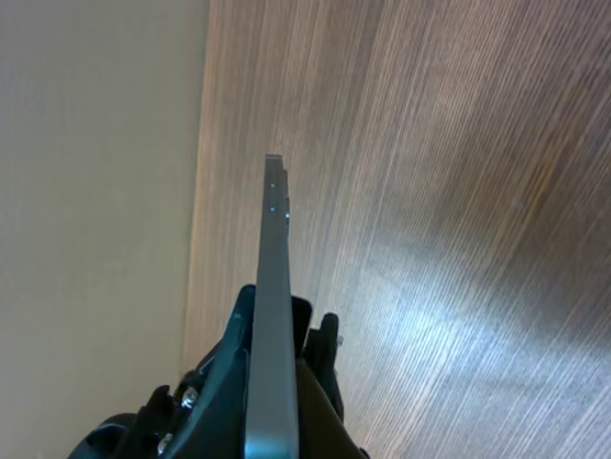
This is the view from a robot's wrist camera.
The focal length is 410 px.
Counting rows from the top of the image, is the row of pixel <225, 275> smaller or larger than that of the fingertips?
Smaller
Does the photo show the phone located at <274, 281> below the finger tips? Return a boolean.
False
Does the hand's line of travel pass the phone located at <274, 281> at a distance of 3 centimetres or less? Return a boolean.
True
